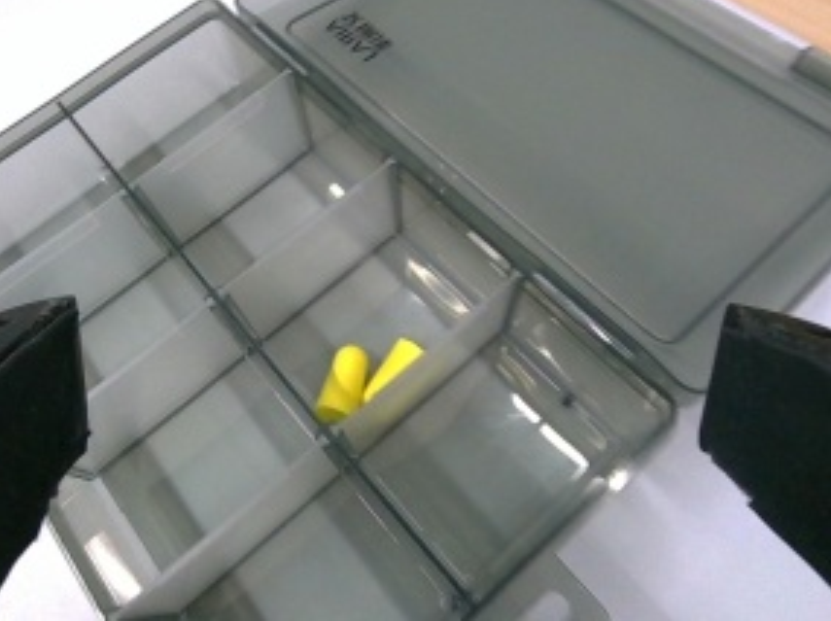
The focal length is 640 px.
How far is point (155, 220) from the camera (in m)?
0.206
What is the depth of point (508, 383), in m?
0.189
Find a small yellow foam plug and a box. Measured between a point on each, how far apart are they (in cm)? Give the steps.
Small yellow foam plug: at (339, 389), depth ~ 18.1 cm
Box: at (494, 155), depth ~ 21.7 cm
Difference across the image ~ 9.0 cm
Depth difference = 21.7 - 18.1 = 3.6 cm
Straight-line distance = sqrt(difference across the image**2 + depth difference**2) = sqrt(9.0**2 + 3.6**2) = 9.7 cm
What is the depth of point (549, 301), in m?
0.164
